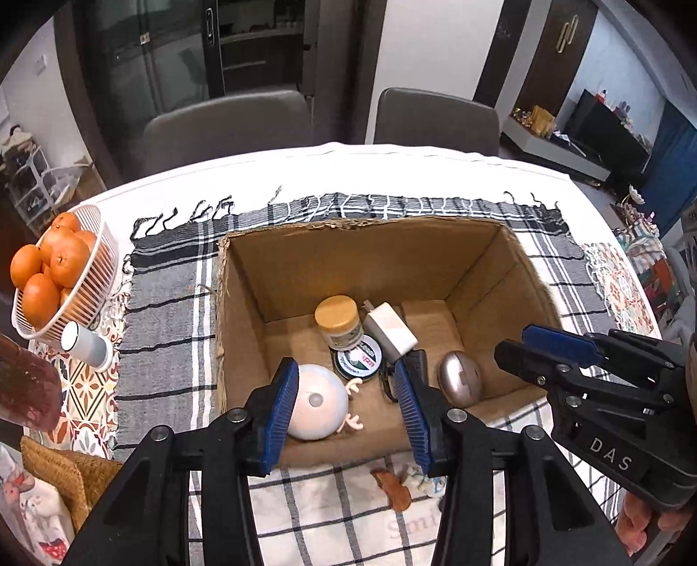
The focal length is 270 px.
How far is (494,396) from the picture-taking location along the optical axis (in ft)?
0.770

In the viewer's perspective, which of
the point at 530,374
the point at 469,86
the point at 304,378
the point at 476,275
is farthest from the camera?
the point at 469,86

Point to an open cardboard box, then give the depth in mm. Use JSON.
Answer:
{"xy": [363, 253], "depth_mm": 214}

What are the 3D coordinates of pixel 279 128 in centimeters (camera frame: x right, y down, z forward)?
(-13.6, -31.1, 46.9)

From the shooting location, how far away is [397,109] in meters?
0.523

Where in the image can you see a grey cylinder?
[87, 345]

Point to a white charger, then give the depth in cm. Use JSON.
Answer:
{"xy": [389, 328], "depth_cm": 25.3}

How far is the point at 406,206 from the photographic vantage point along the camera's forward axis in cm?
42.1

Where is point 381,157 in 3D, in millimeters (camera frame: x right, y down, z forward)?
(66, -252, 499)

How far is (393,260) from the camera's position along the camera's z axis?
23.0 centimetres

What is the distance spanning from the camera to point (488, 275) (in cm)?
24.1

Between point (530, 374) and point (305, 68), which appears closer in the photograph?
point (530, 374)

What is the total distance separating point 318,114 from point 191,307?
4.892 feet

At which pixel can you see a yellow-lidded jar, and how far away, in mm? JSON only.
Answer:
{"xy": [340, 322], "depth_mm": 240}

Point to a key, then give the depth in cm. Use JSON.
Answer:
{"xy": [394, 484], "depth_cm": 20.7}

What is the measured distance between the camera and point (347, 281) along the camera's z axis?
0.805 feet

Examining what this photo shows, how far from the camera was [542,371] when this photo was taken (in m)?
0.099

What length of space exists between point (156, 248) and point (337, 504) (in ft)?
1.365

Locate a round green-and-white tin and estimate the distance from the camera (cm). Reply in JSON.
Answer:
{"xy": [359, 361], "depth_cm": 26.0}

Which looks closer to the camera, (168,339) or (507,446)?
(507,446)

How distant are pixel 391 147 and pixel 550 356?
529 mm

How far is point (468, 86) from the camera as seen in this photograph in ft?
3.545

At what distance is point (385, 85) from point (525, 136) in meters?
1.668
